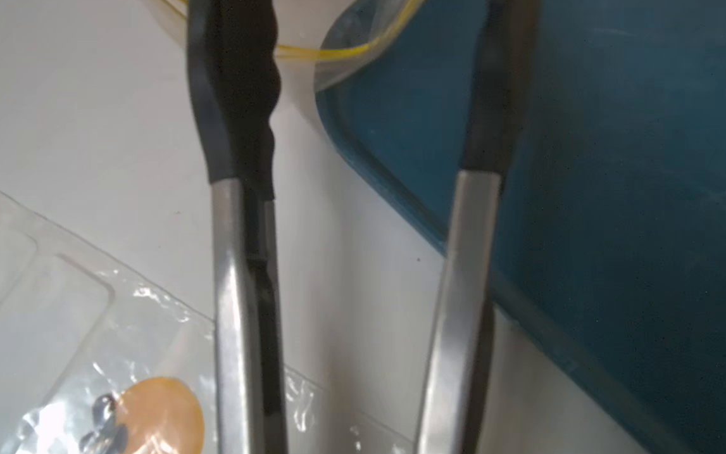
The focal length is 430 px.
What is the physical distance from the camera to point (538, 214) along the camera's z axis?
12.0cm

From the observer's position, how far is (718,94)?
0.437 ft

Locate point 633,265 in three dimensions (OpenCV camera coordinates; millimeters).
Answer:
(68, 10, 114)

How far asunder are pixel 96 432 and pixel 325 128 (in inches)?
4.06

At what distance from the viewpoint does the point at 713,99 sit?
13.3 centimetres

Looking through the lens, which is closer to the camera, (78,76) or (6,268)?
(6,268)

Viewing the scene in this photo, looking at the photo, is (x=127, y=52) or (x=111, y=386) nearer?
(x=111, y=386)

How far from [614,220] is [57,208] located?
16.5 centimetres

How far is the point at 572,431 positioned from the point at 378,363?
48 mm

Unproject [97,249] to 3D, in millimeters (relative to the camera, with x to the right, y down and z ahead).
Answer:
(-82, 6, 125)

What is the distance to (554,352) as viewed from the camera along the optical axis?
0.106 m

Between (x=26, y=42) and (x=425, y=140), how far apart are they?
156 mm

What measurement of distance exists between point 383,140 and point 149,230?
0.076 m

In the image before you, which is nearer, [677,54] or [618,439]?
[618,439]

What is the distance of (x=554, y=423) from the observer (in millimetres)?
102

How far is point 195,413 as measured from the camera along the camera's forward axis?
0.343 ft

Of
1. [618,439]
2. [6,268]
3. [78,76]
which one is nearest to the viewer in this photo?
[618,439]

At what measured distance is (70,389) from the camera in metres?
0.108

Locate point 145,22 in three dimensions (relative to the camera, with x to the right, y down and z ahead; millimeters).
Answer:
(-82, -70, 161)

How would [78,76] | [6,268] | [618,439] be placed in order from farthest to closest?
[78,76]
[6,268]
[618,439]

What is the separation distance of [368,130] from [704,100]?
0.309 ft

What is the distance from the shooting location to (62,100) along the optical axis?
0.488 feet

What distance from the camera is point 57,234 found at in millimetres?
127
